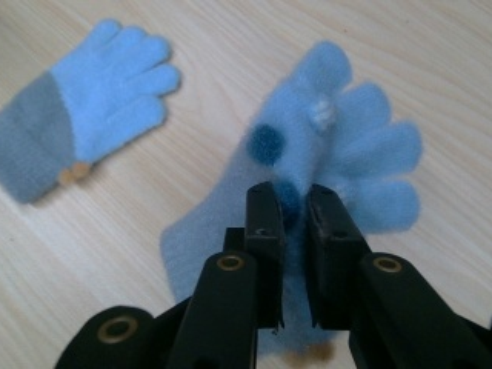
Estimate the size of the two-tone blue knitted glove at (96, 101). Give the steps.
True size ~ 13.6 cm
Endpoints: (2, 183), (166, 41)
Apparent size = sqrt((166 - 2)**2 + (183 - 41)**2) = 217 px
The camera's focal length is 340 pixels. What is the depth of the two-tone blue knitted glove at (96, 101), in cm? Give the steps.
Distance from the camera = focal length * true size / apparent size = 340 * 13.6 / 217 = 21.3 cm
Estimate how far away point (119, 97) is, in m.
0.217
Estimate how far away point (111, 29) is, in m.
0.234
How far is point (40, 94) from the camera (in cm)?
21.0
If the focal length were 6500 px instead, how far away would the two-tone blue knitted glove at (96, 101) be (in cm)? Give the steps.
Distance from the camera = focal length * true size / apparent size = 6500 * 13.6 / 217 = 407.4 cm
